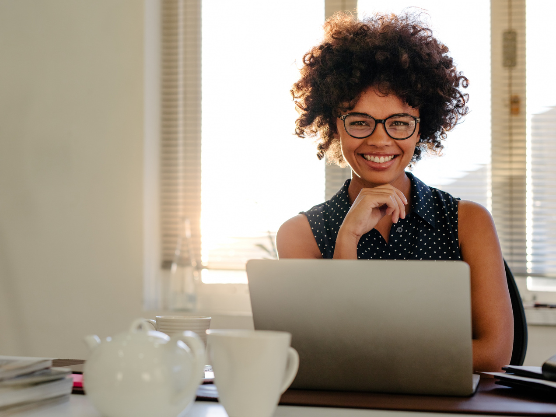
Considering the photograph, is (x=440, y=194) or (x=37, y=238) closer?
(x=440, y=194)

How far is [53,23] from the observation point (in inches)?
104

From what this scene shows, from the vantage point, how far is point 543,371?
879 mm

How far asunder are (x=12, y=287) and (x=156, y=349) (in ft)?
7.39

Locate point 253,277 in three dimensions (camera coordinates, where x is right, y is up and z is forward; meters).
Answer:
(-0.03, -0.09, 0.83)

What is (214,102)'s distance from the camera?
110 inches

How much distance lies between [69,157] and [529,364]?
6.75 ft

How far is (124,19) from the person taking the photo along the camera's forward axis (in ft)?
8.57

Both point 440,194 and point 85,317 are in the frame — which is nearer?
point 440,194

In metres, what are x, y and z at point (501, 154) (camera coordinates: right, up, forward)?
(0.93, 0.23, 2.59)

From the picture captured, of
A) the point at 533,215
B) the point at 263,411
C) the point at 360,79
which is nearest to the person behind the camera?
the point at 263,411

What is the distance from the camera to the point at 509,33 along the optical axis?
8.47 feet

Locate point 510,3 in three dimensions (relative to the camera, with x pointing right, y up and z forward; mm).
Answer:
(976, 861, 2599)

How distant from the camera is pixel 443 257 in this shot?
5.11 feet

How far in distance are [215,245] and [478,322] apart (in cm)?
154

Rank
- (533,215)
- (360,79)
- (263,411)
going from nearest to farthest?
(263,411), (360,79), (533,215)

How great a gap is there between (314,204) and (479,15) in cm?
107

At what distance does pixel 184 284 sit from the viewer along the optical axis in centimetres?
263

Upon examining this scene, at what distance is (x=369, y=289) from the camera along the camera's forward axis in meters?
0.78

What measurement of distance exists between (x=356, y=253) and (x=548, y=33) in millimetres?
1660

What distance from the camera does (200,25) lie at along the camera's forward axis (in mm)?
2791

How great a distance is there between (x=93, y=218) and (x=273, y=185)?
2.62ft
